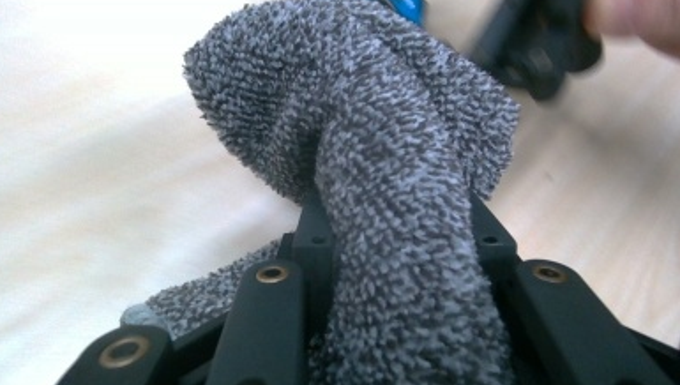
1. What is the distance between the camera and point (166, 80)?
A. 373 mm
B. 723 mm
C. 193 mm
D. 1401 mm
C
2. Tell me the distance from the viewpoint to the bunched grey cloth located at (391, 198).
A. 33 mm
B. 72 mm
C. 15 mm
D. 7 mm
B
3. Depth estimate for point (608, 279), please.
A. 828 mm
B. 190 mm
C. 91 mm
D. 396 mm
B
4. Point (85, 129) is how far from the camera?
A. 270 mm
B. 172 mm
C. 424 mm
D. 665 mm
B
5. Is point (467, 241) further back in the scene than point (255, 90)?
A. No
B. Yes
A
